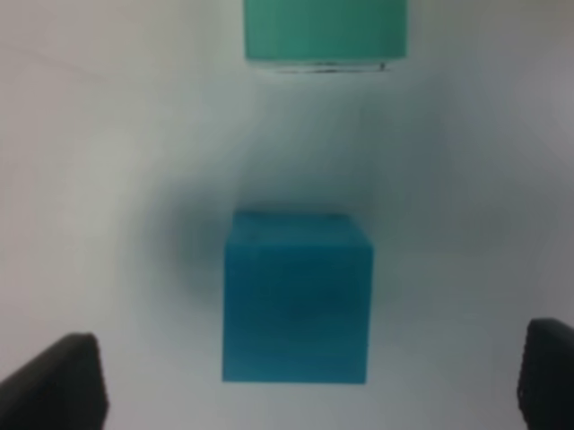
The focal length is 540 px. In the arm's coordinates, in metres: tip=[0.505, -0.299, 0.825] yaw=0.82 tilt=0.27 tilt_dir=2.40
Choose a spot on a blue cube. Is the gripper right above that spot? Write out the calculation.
Blue cube: pixel (296, 296)
Going straight down, the gripper lands at: (295, 319)
Offset right in the picture ~ 0.000 m
Offset up in the picture ~ 0.006 m
Picture right, in the arm's axes = (cos(yaw), sin(yaw)) = (cos(0.82), sin(0.82)) = (0.682, 0.731)
Picture up, in the arm's axes = (-sin(yaw), cos(yaw)) = (-0.731, 0.682)
Move = offset right * picture right + offset up * picture up = 0.000 * (0.682, 0.731) + 0.006 * (-0.731, 0.682) = (-0.004, 0.004) m
New position = tip + move = (0.505, -0.299) + (-0.004, 0.004) = (0.501, -0.295) m
Length of the move = sqrt((-0.004)**2 + 0.004**2) = 0.006 m
Lined up (within 0.02 m)? 0.006 < 0.02, so yes
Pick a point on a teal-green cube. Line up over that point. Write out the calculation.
Teal-green cube: pixel (325, 30)
Going straight down, the gripper lands at: (295, 319)
Offset right in the picture ~ 0.006 m
Offset up in the picture ~ 0.073 m
Picture right, in the arm's axes = (cos(yaw), sin(yaw)) = (cos(0.82), sin(0.82)) = (0.682, 0.731)
Picture up, in the arm's axes = (-sin(yaw), cos(yaw)) = (-0.731, 0.682)
Move = offset right * picture right + offset up * picture up = 0.006 * (0.682, 0.731) + 0.073 * (-0.731, 0.682) = (-0.049, 0.054) m
New position = tip + move = (0.505, -0.299) + (-0.049, 0.054) = (0.456, -0.245) m
Length of the move = sqrt((-0.049)**2 + 0.054**2) = 0.073 m
Lined up to begin with (within 0.02 m)? 0.073 >= 0.02, so no
